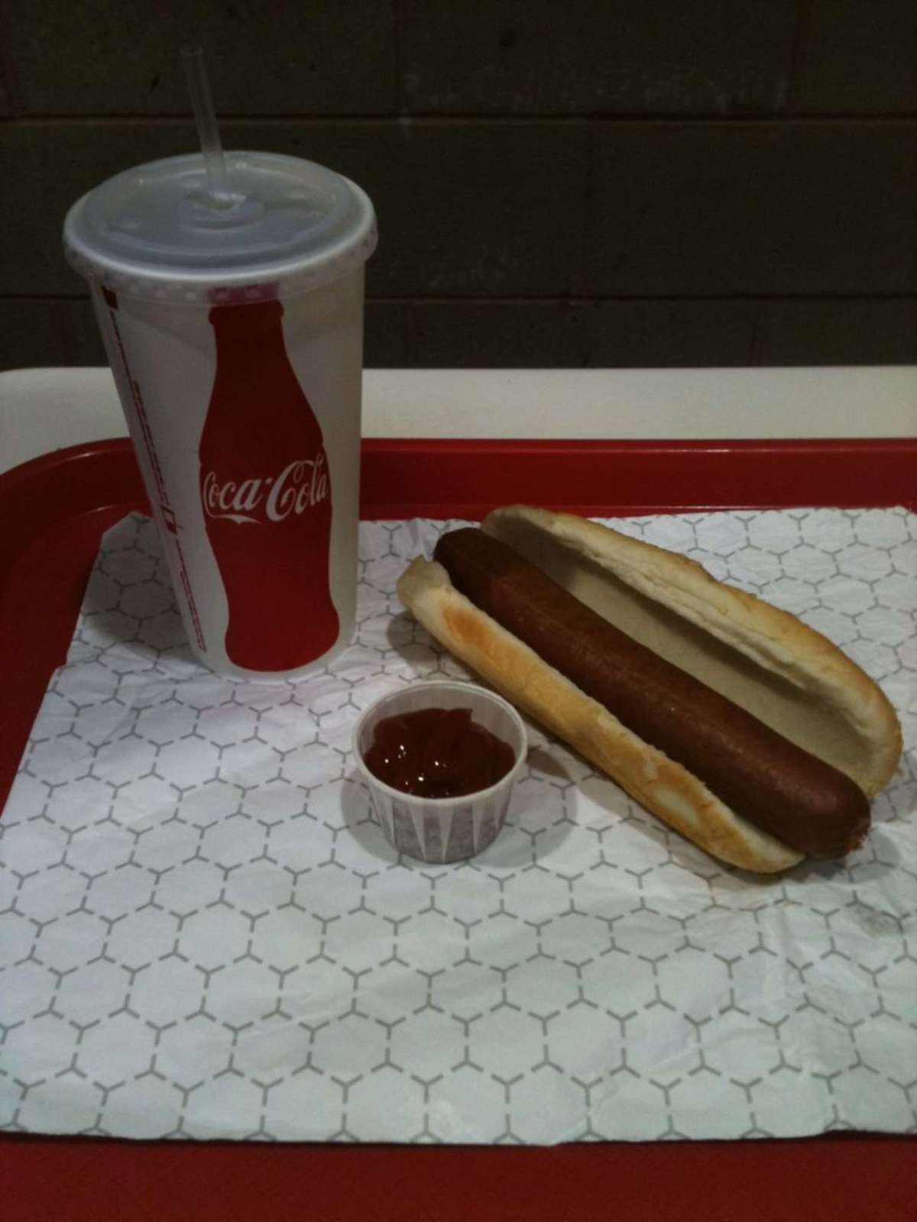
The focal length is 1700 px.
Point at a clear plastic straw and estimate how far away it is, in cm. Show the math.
Position in the image: (205, 125)
Edge pixels: (189, 46), (224, 205)
Apparent size = √((224 - 189)² + (205 - 46)²) = 163 px
True size ≈ 4.6 cm
Distance = focal length · true size / apparent size = 1700 · 4.6 / 163 = 48.0 cm
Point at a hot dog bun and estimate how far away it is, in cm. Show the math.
Position in the image: (688, 641)
Edge pixels: (417, 561), (890, 774)
Apparent size = √((890 - 417)² + (774 - 561)²) = 519 px
True size ≈ 16.1 cm
Distance = focal length · true size / apparent size = 1700 · 16.1 / 519 = 52.7 cm
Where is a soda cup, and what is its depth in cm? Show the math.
Position in the image: (240, 391)
Edge pixels: (199, 156), (280, 677)
Apparent size = √((280 - 199)² + (677 - 156)²) = 527 px
True size ≈ 15.6 cm
Distance = focal length · true size / apparent size = 1700 · 15.6 / 527 = 50.3 cm
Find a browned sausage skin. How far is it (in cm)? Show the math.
Position in the image: (662, 700)
Edge pixels: (438, 543), (856, 843)
Apparent size = √((856 - 438)² + (843 - 543)²) = 515 px
True size ≈ 15.2 cm
Distance = focal length · true size / apparent size = 1700 · 15.2 / 515 = 50.2 cm
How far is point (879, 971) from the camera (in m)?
0.468
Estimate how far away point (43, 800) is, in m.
0.515
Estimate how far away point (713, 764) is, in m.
0.490
